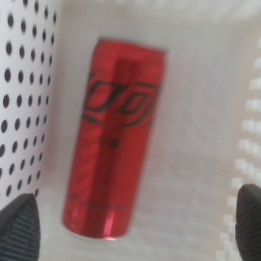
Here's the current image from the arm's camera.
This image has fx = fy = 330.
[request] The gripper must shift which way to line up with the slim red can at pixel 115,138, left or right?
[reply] left
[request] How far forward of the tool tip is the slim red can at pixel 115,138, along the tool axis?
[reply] ~10.4 centimetres
